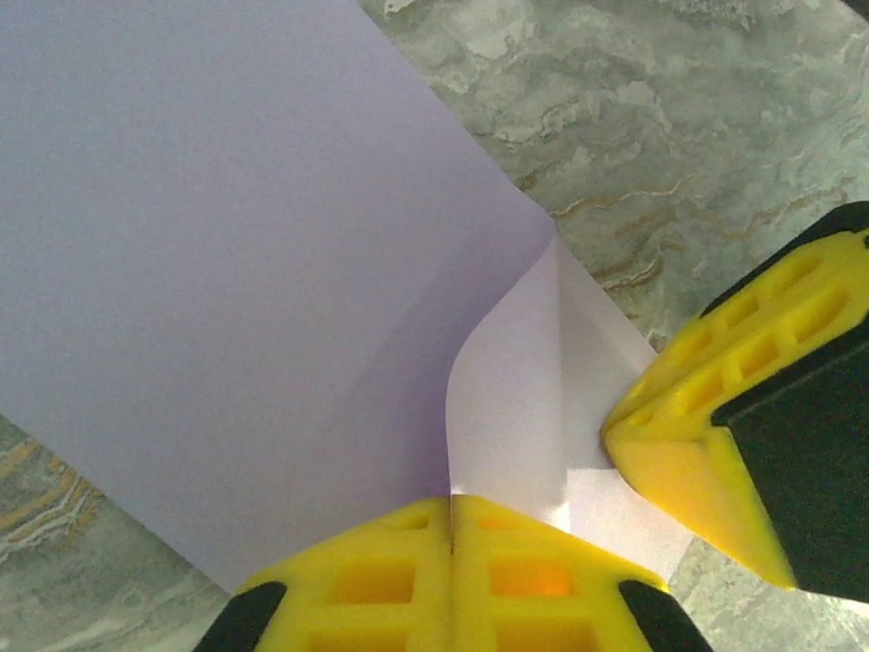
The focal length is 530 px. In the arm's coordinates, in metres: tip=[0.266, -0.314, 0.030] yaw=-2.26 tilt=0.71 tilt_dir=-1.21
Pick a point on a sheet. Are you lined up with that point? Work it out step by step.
Sheet: at (232, 260)
Spot straight below the gripper: (420, 513)
Offset right in the picture ≈ -0.037 m
Offset up in the picture ≈ 0.047 m
Picture right, in the arm's axes = (cos(yaw), sin(yaw)) = (cos(-2.26), sin(-2.26)) = (-0.636, -0.772)
Picture up, in the arm's axes = (-sin(yaw), cos(yaw)) = (0.772, -0.636)
Move = offset right × picture right + offset up × picture up = -0.037 × (-0.636, -0.772) + 0.047 × (0.772, -0.636) = (0.060, -0.001) m
Goal = tip + move = (0.266, -0.314) + (0.060, -0.001) = (0.326, -0.315) m
Length of the move = √(0.060² + (-0.001)²) = 0.060 m
Lined up (within 0.02 m)? 0.060 ≥ 0.02, so no
